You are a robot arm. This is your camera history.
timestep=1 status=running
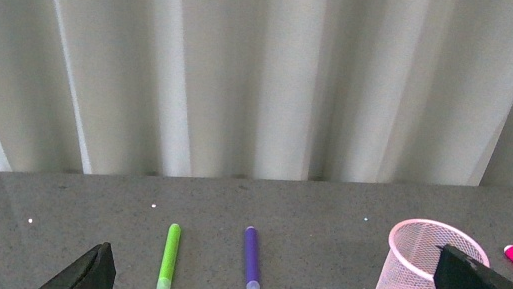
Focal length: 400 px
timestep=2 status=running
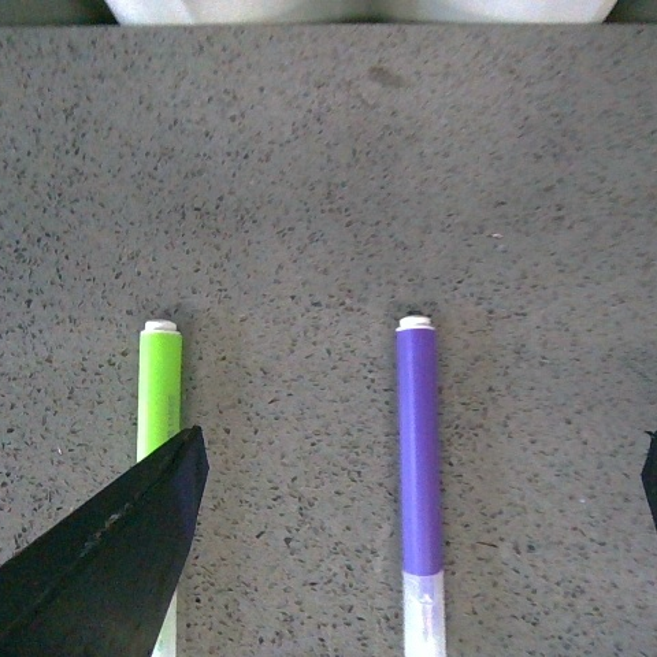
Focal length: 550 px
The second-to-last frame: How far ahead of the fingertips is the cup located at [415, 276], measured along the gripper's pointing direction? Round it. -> Only counting the approach direction, the cup located at [415, 276] is forward of the fingertip plane by 0.19m.
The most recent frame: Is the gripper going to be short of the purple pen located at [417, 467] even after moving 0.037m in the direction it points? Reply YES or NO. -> YES.
